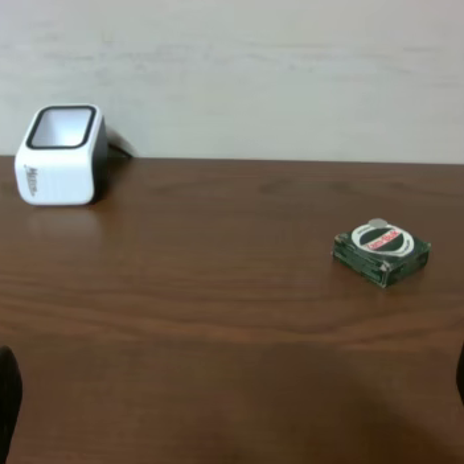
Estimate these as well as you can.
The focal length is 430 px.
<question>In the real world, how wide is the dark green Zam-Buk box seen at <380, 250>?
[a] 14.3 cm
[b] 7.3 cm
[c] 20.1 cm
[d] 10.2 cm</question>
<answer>b</answer>
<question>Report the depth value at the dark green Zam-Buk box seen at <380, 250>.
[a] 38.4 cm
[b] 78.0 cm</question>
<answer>a</answer>
